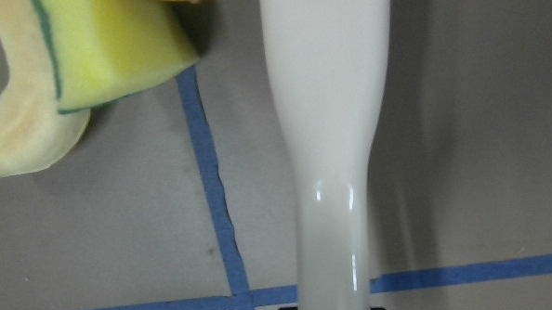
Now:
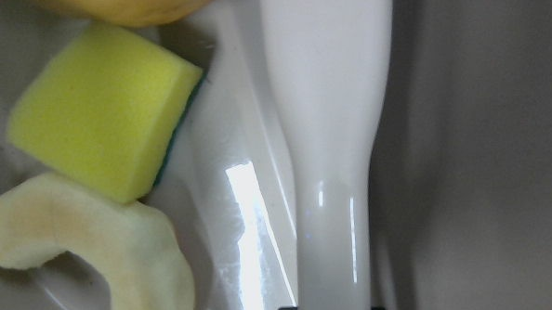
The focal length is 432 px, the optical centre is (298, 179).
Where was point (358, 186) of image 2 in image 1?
moved
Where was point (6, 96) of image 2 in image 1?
out of view
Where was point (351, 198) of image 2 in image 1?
moved
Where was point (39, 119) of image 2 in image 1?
out of view
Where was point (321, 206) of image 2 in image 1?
moved
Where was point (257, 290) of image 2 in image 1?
out of view
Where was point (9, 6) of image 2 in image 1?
out of view
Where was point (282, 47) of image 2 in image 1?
moved
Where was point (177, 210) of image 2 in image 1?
out of view
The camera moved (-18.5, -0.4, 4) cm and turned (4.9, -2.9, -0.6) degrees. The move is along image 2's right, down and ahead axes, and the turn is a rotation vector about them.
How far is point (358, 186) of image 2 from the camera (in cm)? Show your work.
Match in image 1: it moved, so can't triangulate
Depth by eye ~ 12.7 cm
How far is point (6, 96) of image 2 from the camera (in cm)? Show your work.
Match in image 1: out of view, so can't triangulate
Depth by eye ~ 19.8 cm
